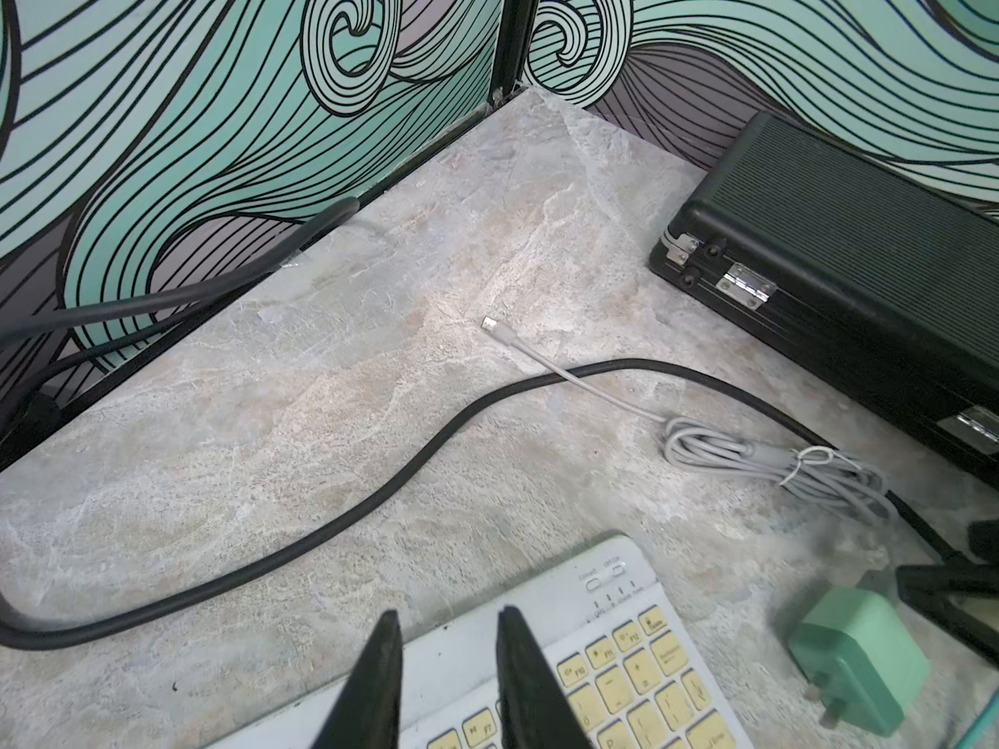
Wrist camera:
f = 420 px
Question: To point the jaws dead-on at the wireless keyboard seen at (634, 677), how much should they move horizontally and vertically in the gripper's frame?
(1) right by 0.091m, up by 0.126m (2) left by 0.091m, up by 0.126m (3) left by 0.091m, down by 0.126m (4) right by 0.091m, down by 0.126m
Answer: 4

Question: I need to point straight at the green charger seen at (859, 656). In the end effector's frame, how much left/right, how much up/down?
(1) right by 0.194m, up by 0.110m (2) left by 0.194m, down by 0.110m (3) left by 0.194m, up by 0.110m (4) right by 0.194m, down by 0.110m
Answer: 4

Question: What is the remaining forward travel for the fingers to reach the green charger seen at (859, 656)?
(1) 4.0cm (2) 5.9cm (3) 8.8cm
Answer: 2

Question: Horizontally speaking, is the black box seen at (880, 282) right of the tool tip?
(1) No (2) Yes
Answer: 2

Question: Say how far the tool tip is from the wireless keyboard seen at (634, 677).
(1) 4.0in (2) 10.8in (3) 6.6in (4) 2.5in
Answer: 3

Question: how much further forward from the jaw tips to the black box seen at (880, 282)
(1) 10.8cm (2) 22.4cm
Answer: 2

